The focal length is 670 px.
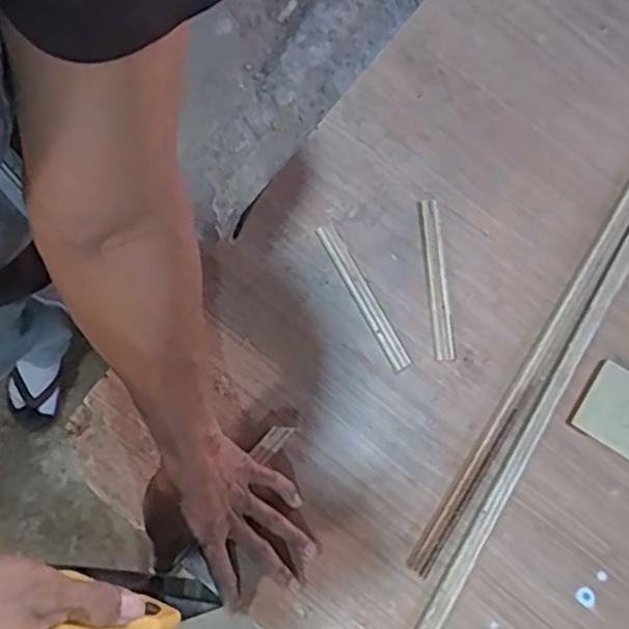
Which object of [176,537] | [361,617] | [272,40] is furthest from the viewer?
[272,40]

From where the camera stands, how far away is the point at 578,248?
65.4 centimetres

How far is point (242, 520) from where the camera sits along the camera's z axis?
57.4 cm

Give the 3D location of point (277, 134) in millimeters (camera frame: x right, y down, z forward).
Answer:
(-78, -381, 1413)

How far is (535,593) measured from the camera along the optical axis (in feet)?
1.975

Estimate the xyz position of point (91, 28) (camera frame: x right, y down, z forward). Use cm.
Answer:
(-7.9, -10.1, 23.6)

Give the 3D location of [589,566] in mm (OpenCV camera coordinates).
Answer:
(251, 230, 610)

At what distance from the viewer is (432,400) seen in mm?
626

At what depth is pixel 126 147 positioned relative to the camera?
28.3 centimetres

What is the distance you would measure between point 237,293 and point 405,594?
31.2 centimetres

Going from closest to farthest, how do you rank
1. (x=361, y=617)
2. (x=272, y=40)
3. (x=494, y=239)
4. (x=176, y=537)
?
(x=176, y=537)
(x=361, y=617)
(x=494, y=239)
(x=272, y=40)

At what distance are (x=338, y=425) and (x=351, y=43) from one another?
3.497ft

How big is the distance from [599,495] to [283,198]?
0.405 metres

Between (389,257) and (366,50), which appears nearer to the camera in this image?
(389,257)

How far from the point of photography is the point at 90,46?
24.4cm

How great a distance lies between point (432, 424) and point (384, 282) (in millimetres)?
140

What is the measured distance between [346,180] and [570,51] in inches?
10.79

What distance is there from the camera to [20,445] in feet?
4.291

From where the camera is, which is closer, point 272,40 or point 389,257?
point 389,257

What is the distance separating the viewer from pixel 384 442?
0.618 meters

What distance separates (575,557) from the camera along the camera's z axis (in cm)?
61.2

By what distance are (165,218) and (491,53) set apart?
1.568ft

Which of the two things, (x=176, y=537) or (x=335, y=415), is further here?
(x=335, y=415)
